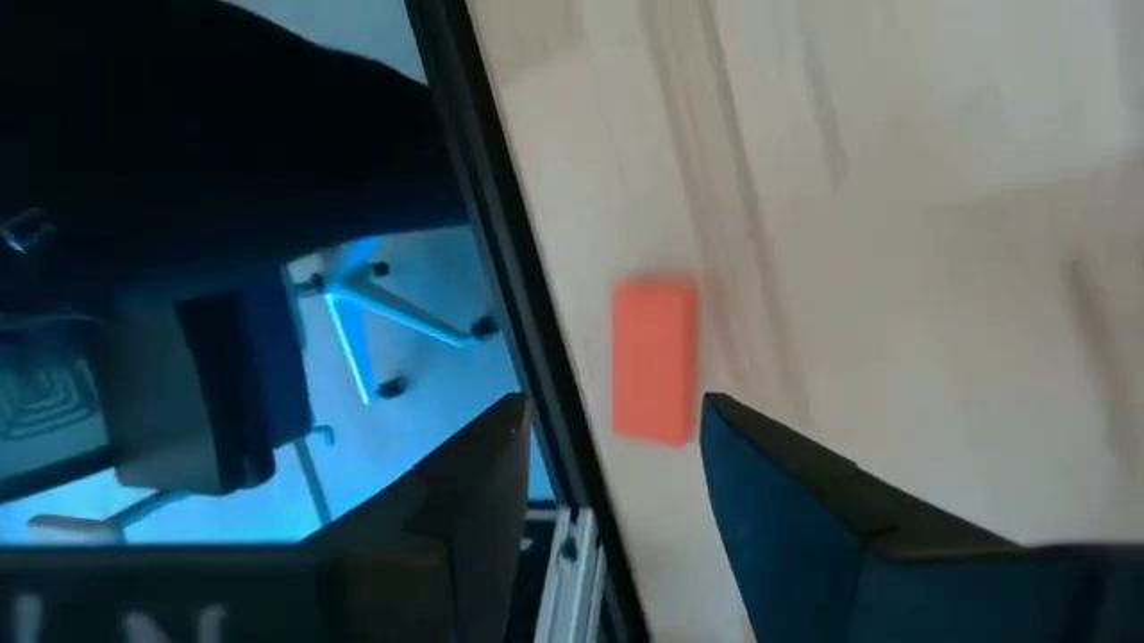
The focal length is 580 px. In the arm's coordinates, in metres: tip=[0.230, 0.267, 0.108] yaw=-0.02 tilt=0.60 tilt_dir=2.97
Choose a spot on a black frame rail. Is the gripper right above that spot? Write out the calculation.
Black frame rail: at (519, 340)
Where the gripper would land: (787, 295)
Offset right in the picture ≈ -0.115 m
Offset up in the picture ≈ -0.035 m
Picture right, in the arm's axes = (cos(yaw), sin(yaw)) = (cos(-0.02), sin(-0.02)) = (1.000, -0.020)
Picture up, in the arm's axes = (-sin(yaw), cos(yaw)) = (0.020, 1.000)
Move = offset right * picture right + offset up * picture up = -0.115 * (1.000, -0.020) + (-0.035) * (0.020, 1.000) = (-0.116, -0.033) m
Goal = tip + move = (0.230, 0.267) + (-0.116, -0.033) = (0.114, 0.234) m
Distance to move = sqrt((-0.116)^2 + (-0.033)^2) = 0.121 m
Lined up (within 0.02 m)? 0.121 >= 0.02, so no
